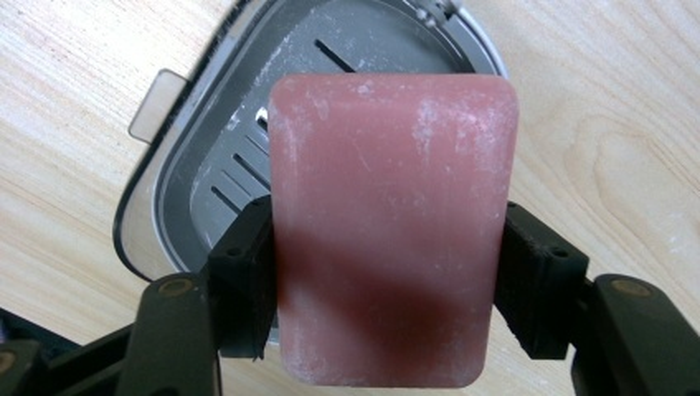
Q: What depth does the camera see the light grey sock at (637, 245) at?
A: not in view
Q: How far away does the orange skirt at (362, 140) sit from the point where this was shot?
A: not in view
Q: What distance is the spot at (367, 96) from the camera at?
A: about 0.07 meters
